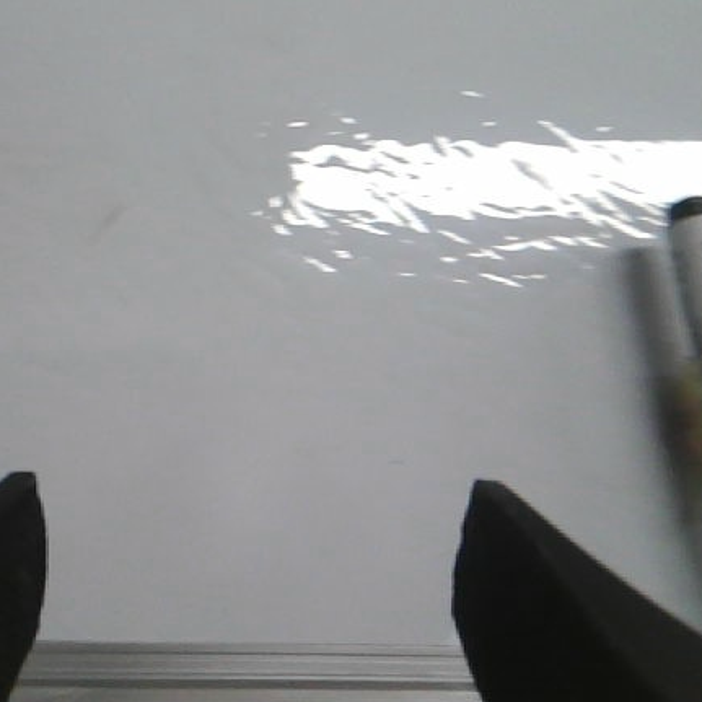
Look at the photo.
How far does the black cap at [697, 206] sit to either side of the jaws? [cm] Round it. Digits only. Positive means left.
-14

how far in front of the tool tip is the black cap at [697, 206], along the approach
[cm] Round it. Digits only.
15

